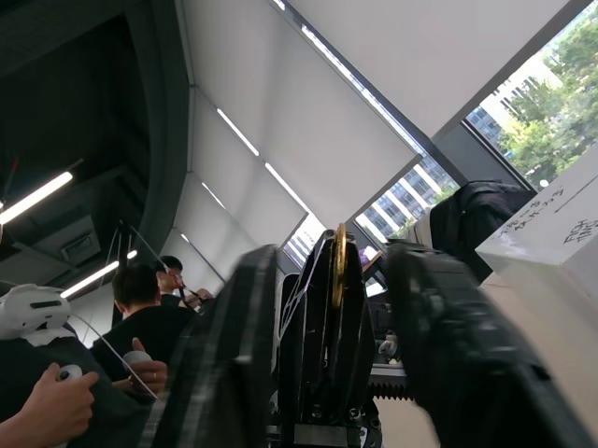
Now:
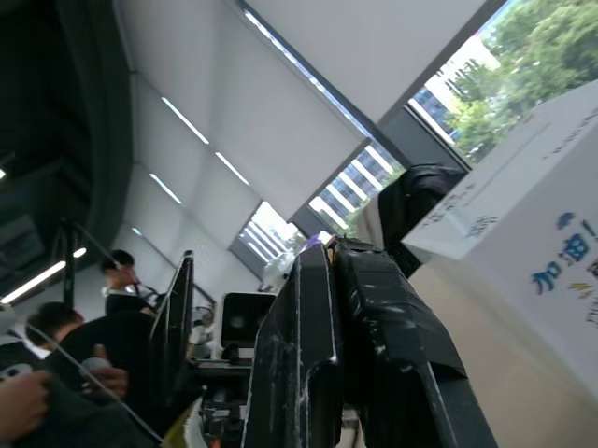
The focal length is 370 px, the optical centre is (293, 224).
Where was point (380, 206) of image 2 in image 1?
[432, 222]
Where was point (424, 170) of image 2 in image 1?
[482, 186]
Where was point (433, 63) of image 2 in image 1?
[495, 76]
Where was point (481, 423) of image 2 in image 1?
on the gripper
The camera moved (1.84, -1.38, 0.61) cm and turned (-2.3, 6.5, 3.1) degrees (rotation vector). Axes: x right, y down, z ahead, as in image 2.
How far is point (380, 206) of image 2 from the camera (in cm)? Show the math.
Same point in image 1: (432, 222)
Lens distortion: small
Without the rotation = (432, 222) rotated by (2.3, -6.5, -3.1) degrees = (385, 201)
Parallax in x = 385 - 380 = 5 px, too small to triangulate
Estimated depth ~ 99.7 cm
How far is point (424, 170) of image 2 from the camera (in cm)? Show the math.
Same point in image 1: (482, 186)
Lens distortion: small
Without the rotation = (482, 186) rotated by (2.3, -6.5, -3.1) degrees = (430, 164)
Parallax in x = 430 - 424 = 6 px, too small to triangulate
Estimated depth ~ 89.7 cm
